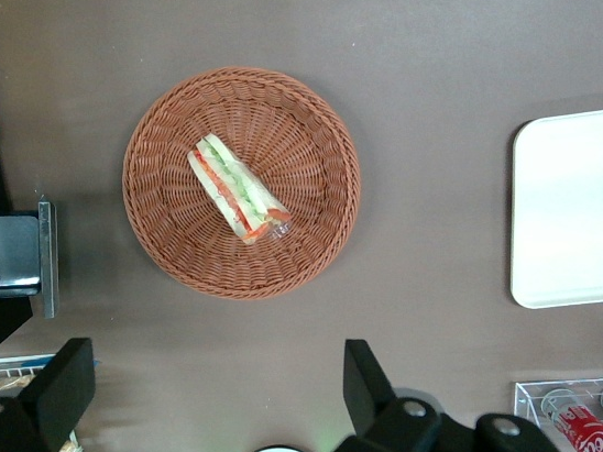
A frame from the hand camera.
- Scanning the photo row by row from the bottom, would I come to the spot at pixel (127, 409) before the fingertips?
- yes
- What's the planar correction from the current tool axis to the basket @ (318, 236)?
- right: 99 mm; down: 50 mm
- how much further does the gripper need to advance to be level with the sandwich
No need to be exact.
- 327 mm
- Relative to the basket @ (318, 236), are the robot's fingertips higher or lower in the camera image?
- lower
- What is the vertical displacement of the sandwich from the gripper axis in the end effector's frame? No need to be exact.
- up: 22 mm
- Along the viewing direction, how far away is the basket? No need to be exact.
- 560 mm
